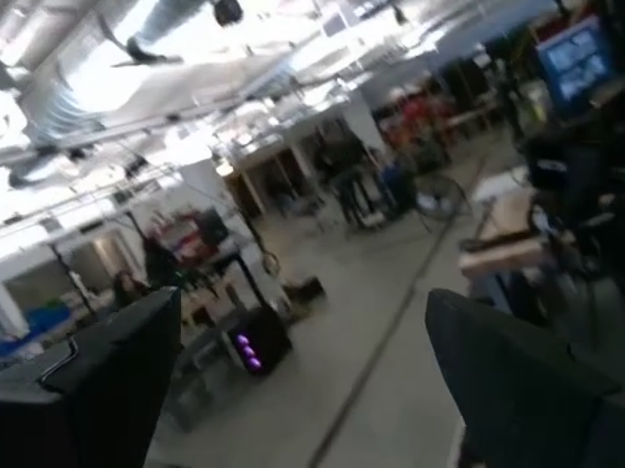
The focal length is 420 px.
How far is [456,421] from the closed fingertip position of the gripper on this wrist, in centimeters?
252.3

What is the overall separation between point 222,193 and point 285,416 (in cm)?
293.0

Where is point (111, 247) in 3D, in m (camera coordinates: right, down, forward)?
(-2.200, 0.149, 4.425)

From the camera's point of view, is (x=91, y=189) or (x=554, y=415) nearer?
(x=554, y=415)

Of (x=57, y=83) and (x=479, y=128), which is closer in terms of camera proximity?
(x=57, y=83)

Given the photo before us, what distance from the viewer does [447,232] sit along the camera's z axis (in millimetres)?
5110

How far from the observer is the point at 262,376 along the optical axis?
151.66 inches

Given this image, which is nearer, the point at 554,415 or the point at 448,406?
the point at 554,415

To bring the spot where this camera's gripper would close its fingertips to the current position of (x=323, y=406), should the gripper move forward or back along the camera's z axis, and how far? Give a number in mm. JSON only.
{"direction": "forward", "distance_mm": 2886}

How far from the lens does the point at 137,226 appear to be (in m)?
4.624

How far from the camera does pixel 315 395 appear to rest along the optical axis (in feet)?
10.394

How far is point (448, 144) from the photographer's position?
542.7cm

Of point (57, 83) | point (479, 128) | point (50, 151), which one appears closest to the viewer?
point (57, 83)

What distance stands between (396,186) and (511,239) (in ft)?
12.511

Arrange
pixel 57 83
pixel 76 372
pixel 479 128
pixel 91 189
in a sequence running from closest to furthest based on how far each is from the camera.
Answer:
pixel 76 372, pixel 57 83, pixel 91 189, pixel 479 128

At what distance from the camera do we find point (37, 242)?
404.6 cm

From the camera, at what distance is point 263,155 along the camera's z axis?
219.43 inches

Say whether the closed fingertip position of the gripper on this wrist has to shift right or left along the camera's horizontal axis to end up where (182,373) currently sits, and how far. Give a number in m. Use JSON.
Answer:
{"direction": "left", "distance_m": 0.027}

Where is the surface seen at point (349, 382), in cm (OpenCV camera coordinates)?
(26.8, 110.2, 313.0)

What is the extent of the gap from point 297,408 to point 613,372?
10.806ft

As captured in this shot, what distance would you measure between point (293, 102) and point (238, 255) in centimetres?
222.1

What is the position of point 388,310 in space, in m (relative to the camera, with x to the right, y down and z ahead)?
(0.701, 0.712, 4.002)

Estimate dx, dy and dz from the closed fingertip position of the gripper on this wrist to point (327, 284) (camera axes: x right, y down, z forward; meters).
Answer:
(0.176, 0.613, 5.247)

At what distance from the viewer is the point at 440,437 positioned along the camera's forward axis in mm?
2238

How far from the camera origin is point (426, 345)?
3160 mm

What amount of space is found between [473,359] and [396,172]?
222.41 inches

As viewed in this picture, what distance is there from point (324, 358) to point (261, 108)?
3320 millimetres
